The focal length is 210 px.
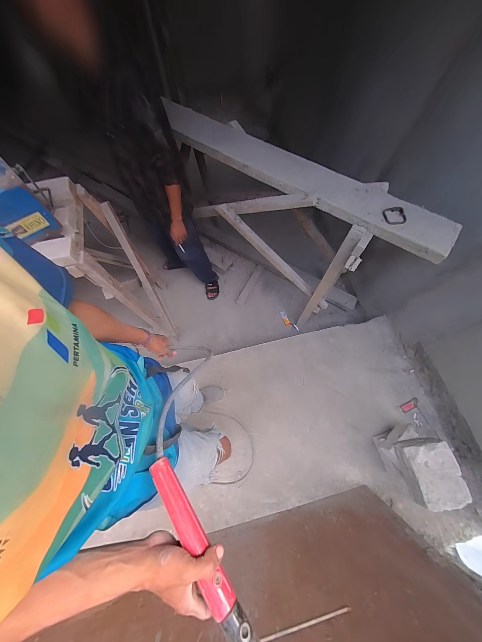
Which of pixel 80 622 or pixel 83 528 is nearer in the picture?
pixel 83 528

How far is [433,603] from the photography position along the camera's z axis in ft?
1.99

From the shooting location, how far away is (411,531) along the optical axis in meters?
0.84

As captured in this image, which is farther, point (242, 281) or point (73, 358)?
point (242, 281)

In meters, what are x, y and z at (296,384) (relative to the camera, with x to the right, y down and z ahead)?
(0.363, 0.419, 1.387)

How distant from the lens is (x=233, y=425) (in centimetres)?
127.8

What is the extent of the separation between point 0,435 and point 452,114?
6.519ft

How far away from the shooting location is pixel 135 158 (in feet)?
3.04

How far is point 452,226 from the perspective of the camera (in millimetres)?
827

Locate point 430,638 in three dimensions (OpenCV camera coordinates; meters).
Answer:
(0.486, 0.814, 0.542)

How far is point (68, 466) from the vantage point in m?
0.21

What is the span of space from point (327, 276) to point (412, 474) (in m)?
1.00

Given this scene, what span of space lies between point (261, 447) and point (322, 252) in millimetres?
1416

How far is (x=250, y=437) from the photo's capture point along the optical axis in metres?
1.26

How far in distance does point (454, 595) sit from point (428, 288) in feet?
4.27

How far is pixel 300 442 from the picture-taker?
4.044ft

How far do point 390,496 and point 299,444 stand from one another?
56.5 cm

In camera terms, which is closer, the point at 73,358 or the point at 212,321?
the point at 73,358

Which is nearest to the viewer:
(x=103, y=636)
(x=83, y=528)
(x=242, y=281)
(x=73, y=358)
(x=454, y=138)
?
(x=73, y=358)

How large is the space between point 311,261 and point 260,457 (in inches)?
57.32

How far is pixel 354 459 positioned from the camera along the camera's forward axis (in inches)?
46.77

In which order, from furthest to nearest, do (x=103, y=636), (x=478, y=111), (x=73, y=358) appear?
1. (x=478, y=111)
2. (x=103, y=636)
3. (x=73, y=358)

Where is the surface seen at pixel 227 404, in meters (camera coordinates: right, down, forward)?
(-0.087, 0.519, 1.321)
